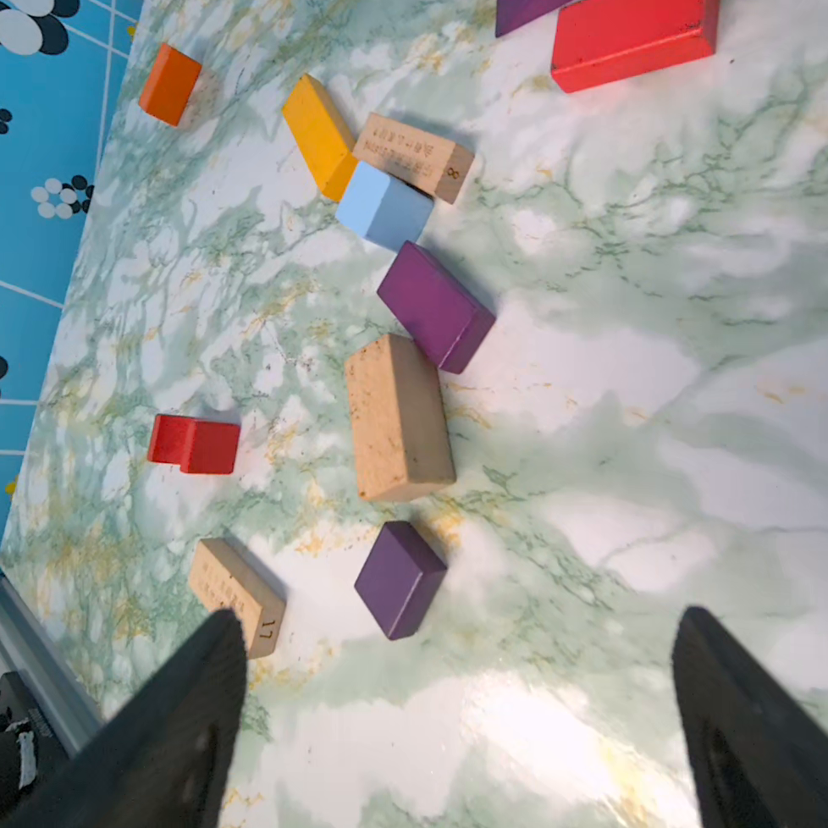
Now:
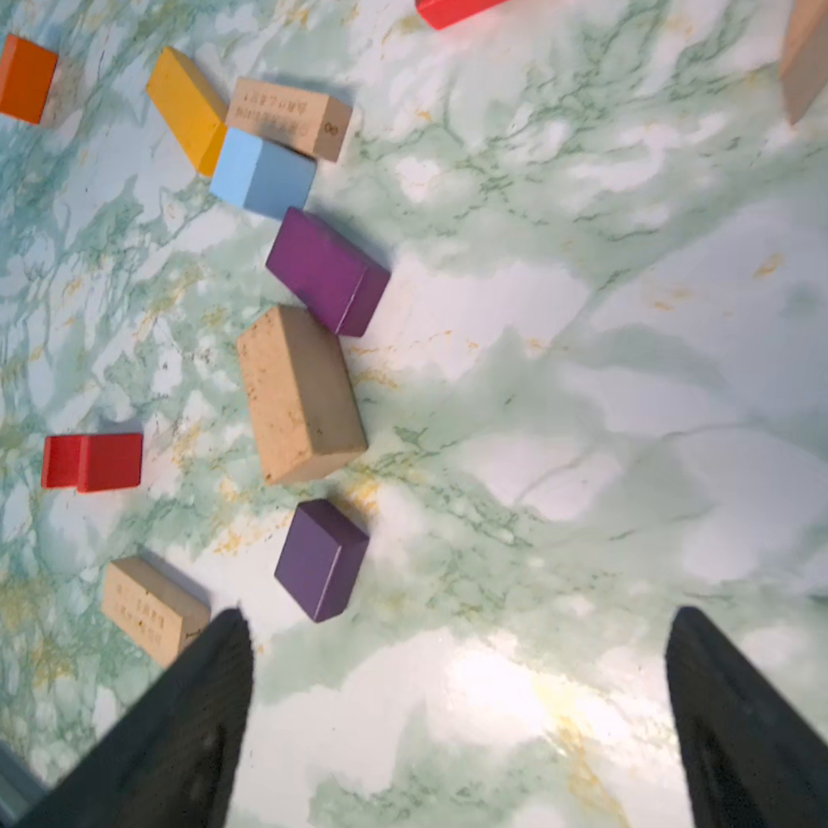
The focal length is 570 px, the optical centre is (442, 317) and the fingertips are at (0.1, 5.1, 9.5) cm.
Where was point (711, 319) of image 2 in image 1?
[826, 420]
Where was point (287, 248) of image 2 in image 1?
[399, 279]
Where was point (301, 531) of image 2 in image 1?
[384, 550]
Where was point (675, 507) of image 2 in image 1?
[767, 602]
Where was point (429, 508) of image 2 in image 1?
[511, 551]
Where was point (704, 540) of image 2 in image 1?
[796, 642]
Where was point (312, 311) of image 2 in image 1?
[418, 343]
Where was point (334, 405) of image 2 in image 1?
[429, 435]
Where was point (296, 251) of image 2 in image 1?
[408, 284]
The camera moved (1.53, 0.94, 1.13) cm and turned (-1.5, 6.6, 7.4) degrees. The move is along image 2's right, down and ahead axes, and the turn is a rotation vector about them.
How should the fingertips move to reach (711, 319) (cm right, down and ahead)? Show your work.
In image 1: (826, 420)
Lens distortion: small, but non-square pixels can throw off triangulation
Estimated depth: about 15.8 cm
Right of the camera = (x - centre x) * depth / focal length = (711 - 442) * 15.8 / 570 = 7.5 cm
Down from the camera = (y - centre y) * depth / focal length = (319 - 317) * 15.8 / 570 = 0.1 cm
Offset = (right, down, depth) - fingertips = (7.5, 0.1, 15.8) - (0.1, 5.1, 9.5) = (7.4, -5.0, 6.3) cm
If I closed now, would that point be between the fingertips? no
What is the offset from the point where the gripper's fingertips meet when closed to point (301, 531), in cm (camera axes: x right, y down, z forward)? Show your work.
In image 1: (384, 550)
Lens distortion: small
Without the rotation = (384, 550) rotated by (1.5, -6.6, -7.4) degrees = (348, 546)
Shift in x = 348 - 301 = 47 px
Pixels from centre = 348 - 442 = -94 px
Depth = (focal length * move right - pixels from centre * move ahead) / shift = (570 * 1.53 - (-94) * 1.13) / 47 = (872.1 - (-106.22)) / 47 = 978.32 / 47 = 20.8 cm
Right of the camera: about -5.2 cm
Down from the camera: about 7.4 cm
Offset = (right, down, depth) - fingertips = (-5.2, 7.4, 20.8) - (0.1, 5.1, 9.5) = (-5.3, 2.3, 11.3) cm
If I closed now, would that point be between the fingertips? no
